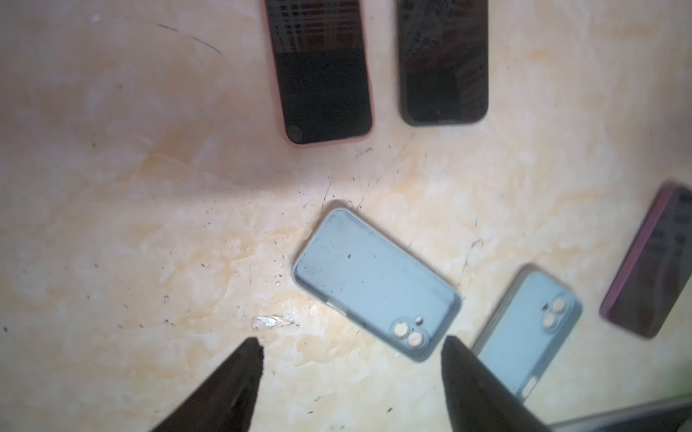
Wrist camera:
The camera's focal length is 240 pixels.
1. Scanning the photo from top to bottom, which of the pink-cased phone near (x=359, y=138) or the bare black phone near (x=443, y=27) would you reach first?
the bare black phone
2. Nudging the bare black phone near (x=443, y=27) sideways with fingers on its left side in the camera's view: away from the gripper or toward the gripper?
away from the gripper
